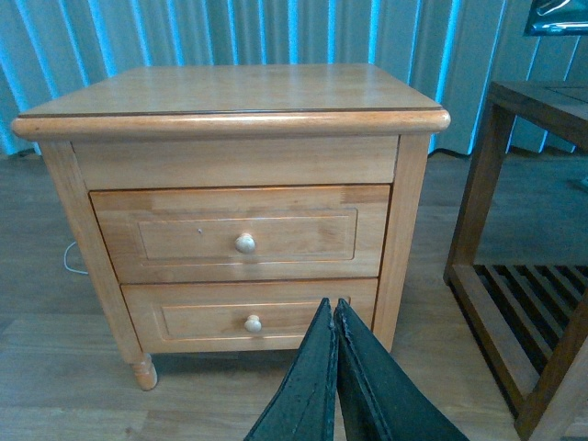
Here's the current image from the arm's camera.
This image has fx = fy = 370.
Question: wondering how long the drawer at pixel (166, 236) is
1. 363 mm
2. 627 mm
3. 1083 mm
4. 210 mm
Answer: 1. 363 mm

